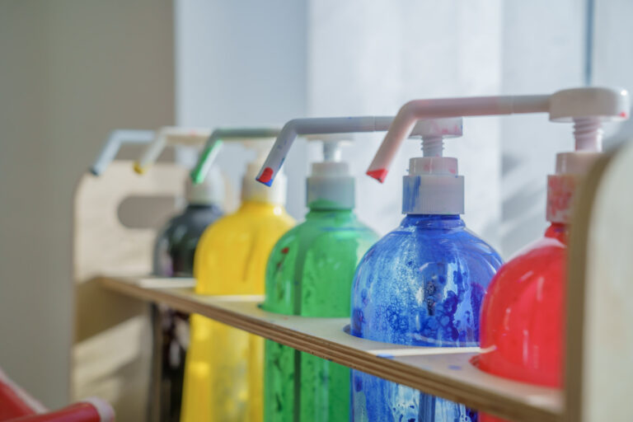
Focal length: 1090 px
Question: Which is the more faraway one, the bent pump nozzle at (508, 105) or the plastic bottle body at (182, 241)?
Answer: Probably the plastic bottle body.

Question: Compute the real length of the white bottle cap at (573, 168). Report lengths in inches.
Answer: Looks like 2.3 in.

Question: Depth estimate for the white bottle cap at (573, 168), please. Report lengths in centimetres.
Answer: The camera is 54.5 cm from the white bottle cap at (573, 168).

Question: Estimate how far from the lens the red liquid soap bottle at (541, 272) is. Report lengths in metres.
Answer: Roughly 0.538 m from the viewpoint.

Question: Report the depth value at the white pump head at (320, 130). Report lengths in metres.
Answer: I'd estimate 0.674 m.

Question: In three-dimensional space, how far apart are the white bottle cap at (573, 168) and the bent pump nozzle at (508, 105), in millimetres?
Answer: roughly 48 mm

